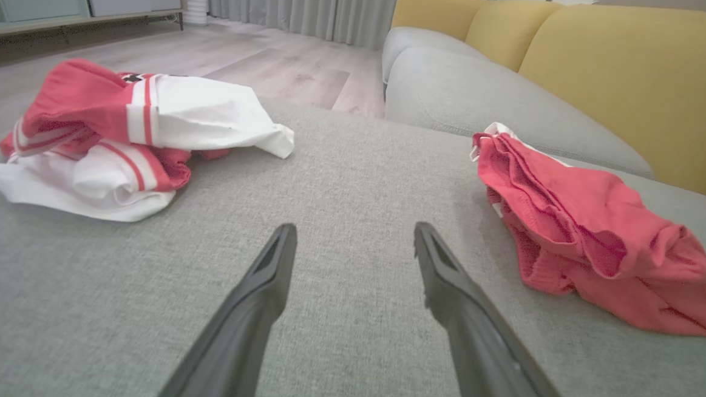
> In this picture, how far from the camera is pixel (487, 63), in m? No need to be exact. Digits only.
1.2
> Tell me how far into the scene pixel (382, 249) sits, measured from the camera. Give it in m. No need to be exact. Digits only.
0.2
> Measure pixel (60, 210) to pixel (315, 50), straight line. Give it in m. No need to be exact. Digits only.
2.9
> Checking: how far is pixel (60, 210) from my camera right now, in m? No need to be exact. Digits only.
0.2
